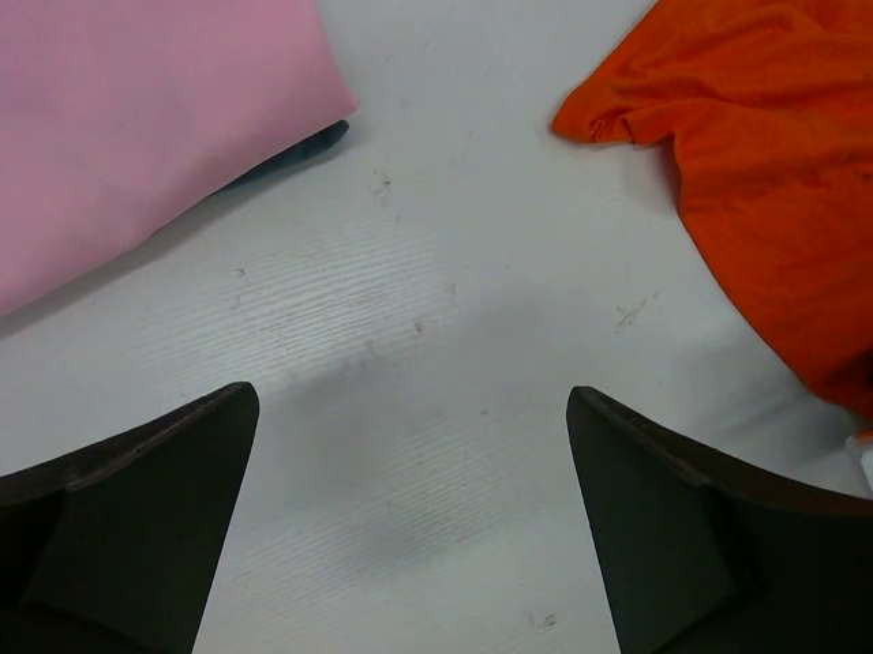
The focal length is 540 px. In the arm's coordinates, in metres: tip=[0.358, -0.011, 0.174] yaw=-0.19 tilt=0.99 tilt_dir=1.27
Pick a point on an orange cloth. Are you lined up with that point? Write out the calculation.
Orange cloth: at (756, 85)
Where the gripper would land, going straight down: (373, 391)
Gap right in the picture ≈ 0.233 m
Gap up in the picture ≈ 0.192 m
Picture right, in the arm's axes = (cos(yaw), sin(yaw)) = (cos(-0.19), sin(-0.19)) = (0.982, -0.189)
Picture up, in the arm's axes = (-sin(yaw), cos(yaw)) = (0.189, 0.982)
Move = gap right × picture right + gap up × picture up = 0.233 × (0.982, -0.189) + 0.192 × (0.189, 0.982) = (0.265, 0.145) m
Goal = tip + move = (0.358, -0.011) + (0.265, 0.145) = (0.623, 0.134) m
Distance to move = √(0.265² + 0.145²) = 0.302 m
Lined up (within 0.02 m)? 0.302 ≥ 0.02, so no
